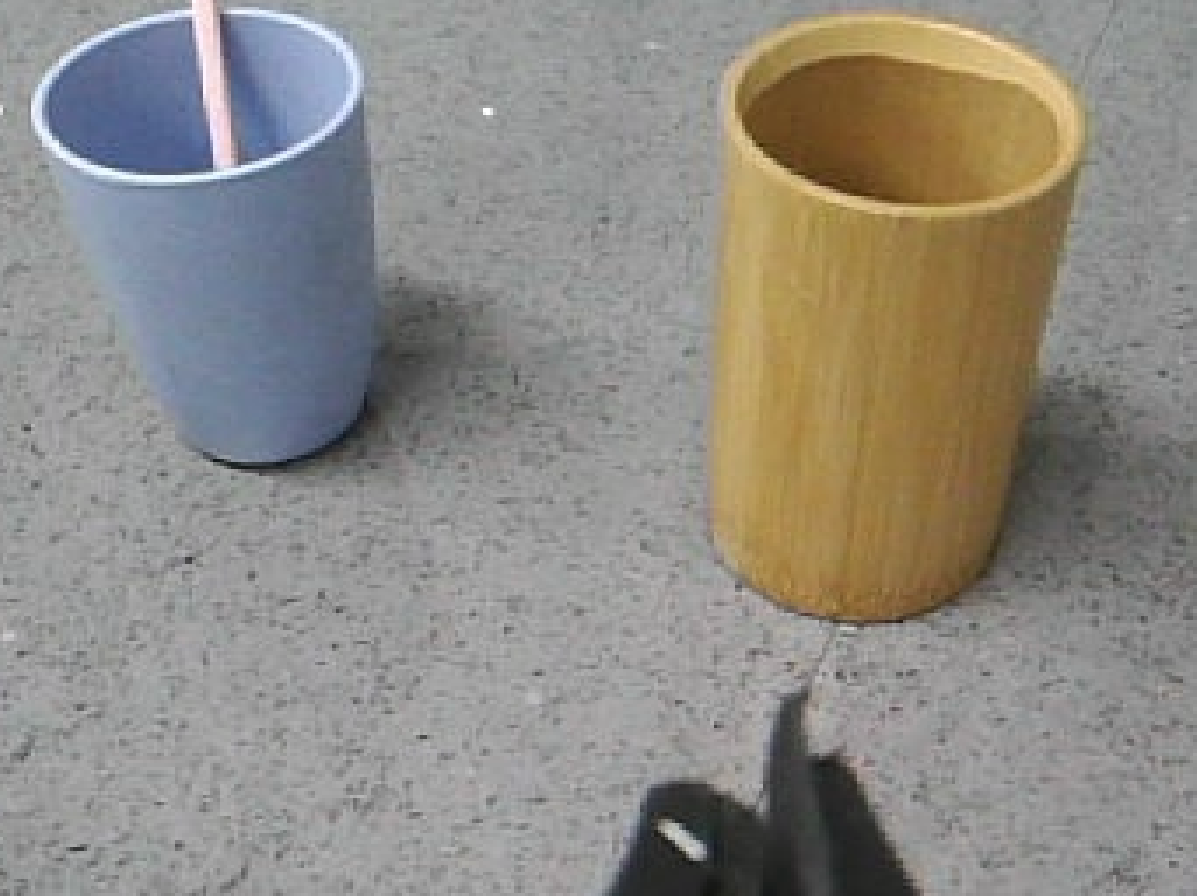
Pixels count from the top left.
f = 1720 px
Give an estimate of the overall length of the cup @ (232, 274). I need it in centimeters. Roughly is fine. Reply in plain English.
Approximately 12 cm.
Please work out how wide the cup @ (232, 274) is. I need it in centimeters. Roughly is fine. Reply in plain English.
7 cm or so.
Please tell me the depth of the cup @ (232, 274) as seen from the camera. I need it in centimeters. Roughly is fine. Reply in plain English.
Roughly 42 cm.
